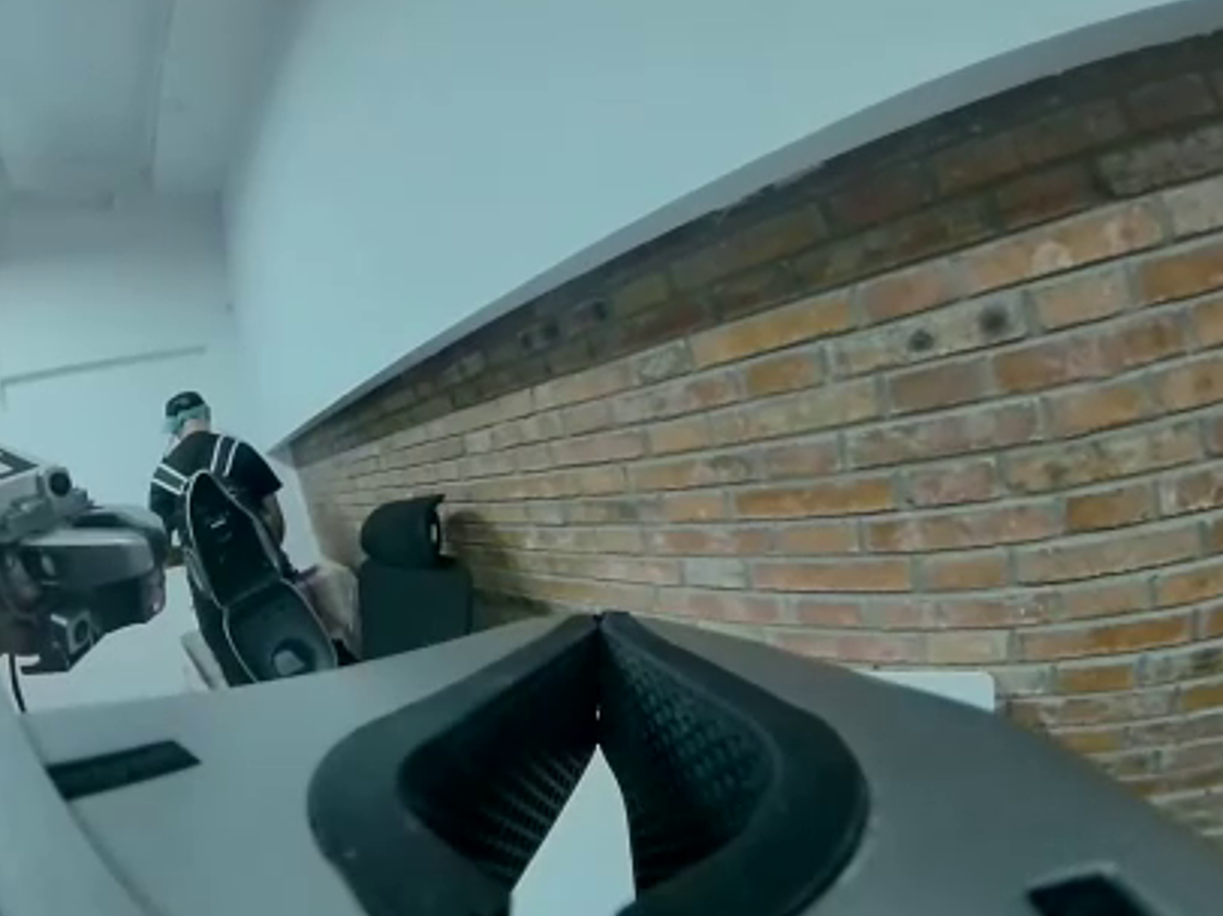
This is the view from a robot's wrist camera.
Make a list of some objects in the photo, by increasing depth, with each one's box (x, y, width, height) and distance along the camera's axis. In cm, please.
1. black office chair: [358, 494, 118, 166]; 102.0 cm
2. black office chair: [184, 473, 153, 211]; 134.2 cm

